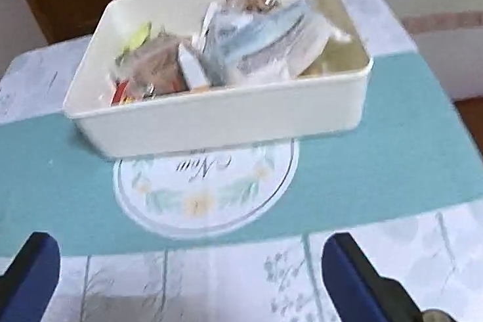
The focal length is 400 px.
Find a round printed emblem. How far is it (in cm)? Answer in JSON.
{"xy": [205, 185], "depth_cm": 40.3}
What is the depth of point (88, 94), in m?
0.46
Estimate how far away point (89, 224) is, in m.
0.40
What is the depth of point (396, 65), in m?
0.45
